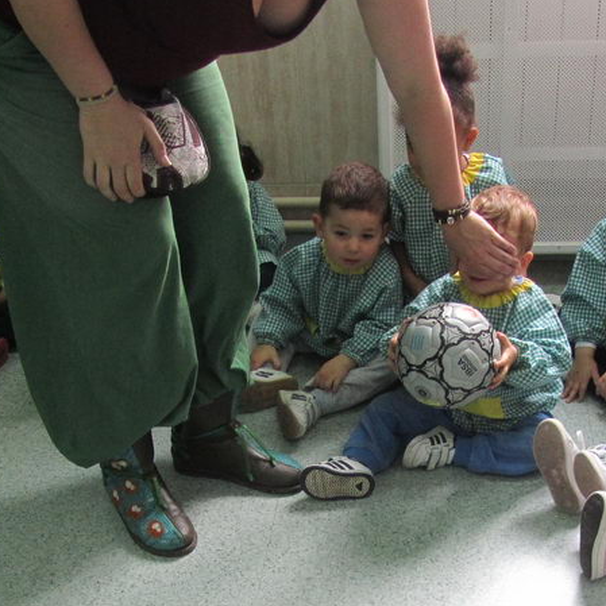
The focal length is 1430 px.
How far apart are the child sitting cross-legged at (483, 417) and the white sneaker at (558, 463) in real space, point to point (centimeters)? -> 27.0 cm.
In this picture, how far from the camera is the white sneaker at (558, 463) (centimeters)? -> 244.1 cm.
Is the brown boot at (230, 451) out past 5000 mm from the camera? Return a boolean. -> False
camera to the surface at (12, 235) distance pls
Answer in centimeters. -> 221.1 cm.
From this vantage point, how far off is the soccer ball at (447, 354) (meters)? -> 2.500 m.
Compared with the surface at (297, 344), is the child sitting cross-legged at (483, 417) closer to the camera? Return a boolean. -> True
